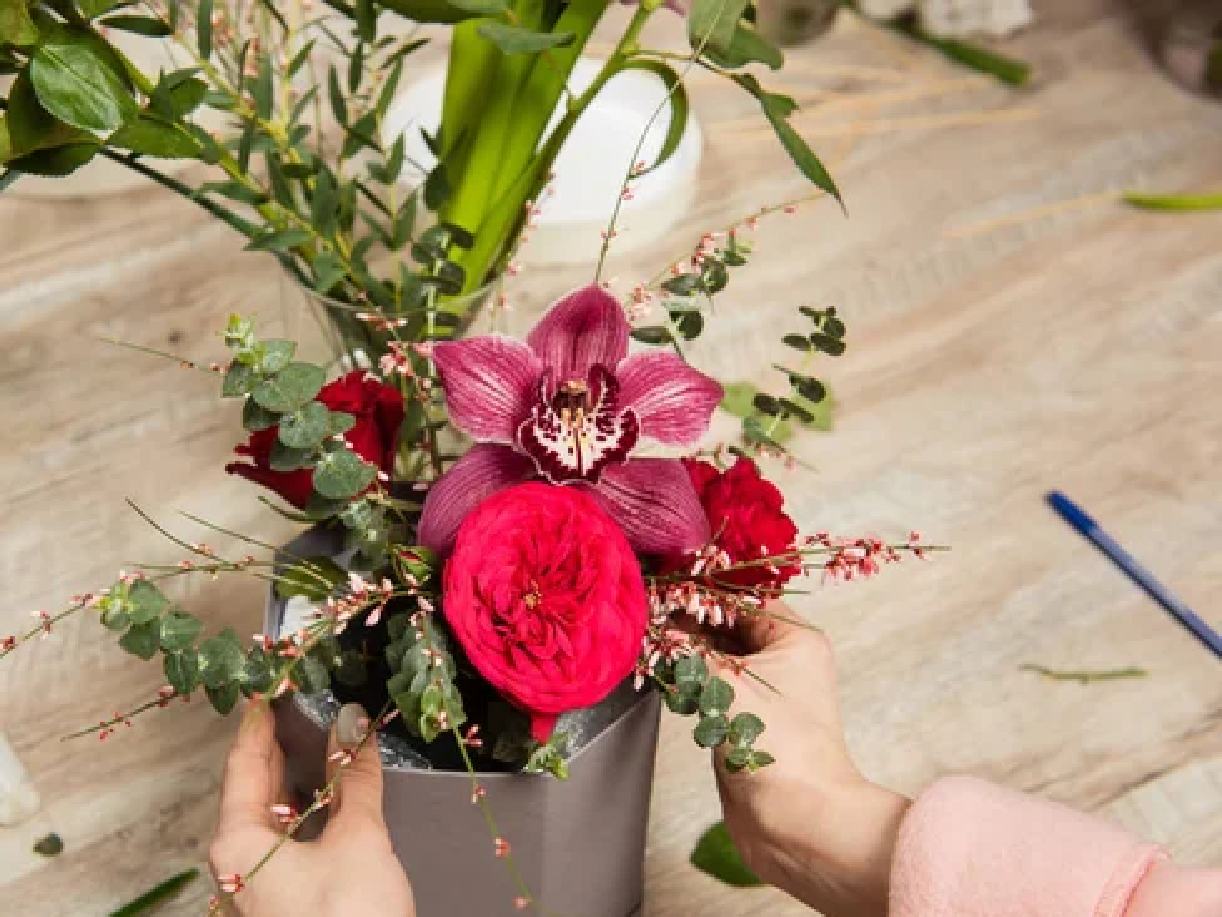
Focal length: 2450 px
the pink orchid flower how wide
about 9.2 centimeters
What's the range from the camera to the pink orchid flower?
about 88.9 centimeters
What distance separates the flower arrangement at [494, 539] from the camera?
about 85.5 centimeters
